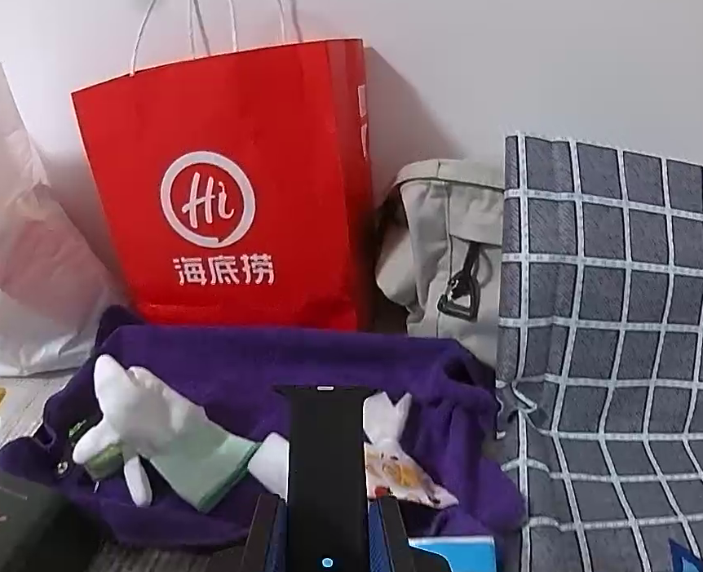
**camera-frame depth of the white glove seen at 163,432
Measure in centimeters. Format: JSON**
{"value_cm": 32.2}

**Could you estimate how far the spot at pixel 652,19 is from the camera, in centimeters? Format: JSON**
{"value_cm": 36.3}

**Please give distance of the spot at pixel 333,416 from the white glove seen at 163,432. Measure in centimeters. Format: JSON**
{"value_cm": 24.0}

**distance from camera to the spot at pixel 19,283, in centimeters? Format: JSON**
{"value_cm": 39.2}

